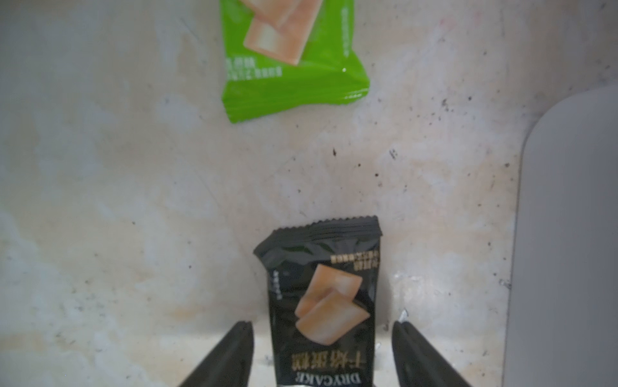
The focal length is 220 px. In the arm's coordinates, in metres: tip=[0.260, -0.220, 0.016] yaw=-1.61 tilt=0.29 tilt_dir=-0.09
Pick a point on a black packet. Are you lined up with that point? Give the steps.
Black packet: pixel (329, 250)
Where the gripper would land: (312, 321)
Offset right in the image ≈ 0.007 m
Offset up in the image ≈ 0.033 m
Image right, in the arm's axes = (cos(yaw), sin(yaw)) = (cos(-1.61), sin(-1.61)) = (-0.039, -0.999)
Image up, in the arm's axes = (-sin(yaw), cos(yaw)) = (0.999, -0.039)
Move = offset right × image right + offset up × image up = 0.007 × (-0.039, -0.999) + 0.033 × (0.999, -0.039) = (0.033, -0.008) m
Target = tip + move = (0.260, -0.220) + (0.033, -0.008) = (0.293, -0.228) m
Distance to move = √(0.033² + (-0.008)²) = 0.034 m
Lined up (within 0.02 m)? 0.034 ≥ 0.02, so no
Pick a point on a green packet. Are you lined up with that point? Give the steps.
Green packet: pixel (269, 85)
Where the gripper would land: (312, 321)
Offset right in the image ≈ -0.013 m
Offset up in the image ≈ 0.089 m
Image right, in the arm's axes = (cos(yaw), sin(yaw)) = (cos(-1.61), sin(-1.61)) = (-0.039, -0.999)
Image up, in the arm's axes = (-sin(yaw), cos(yaw)) = (0.999, -0.039)
Move = offset right × image right + offset up × image up = -0.013 × (-0.039, -0.999) + 0.089 × (0.999, -0.039) = (0.089, 0.010) m
Target = tip + move = (0.260, -0.220) + (0.089, 0.010) = (0.349, -0.210) m
Distance to move = √(0.089² + 0.010²) = 0.090 m
Lined up (within 0.02 m)? 0.090 ≥ 0.02, so no
